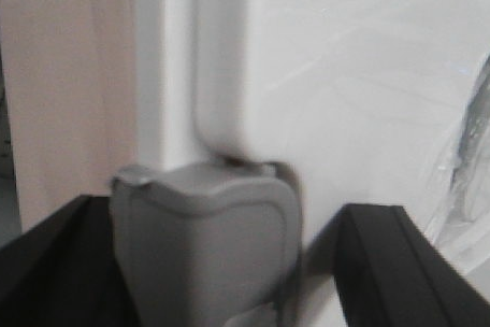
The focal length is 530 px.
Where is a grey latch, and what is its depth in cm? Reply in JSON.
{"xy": [206, 232], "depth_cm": 8.7}
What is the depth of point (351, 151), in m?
0.122
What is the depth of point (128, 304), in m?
0.098
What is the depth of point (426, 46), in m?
0.135
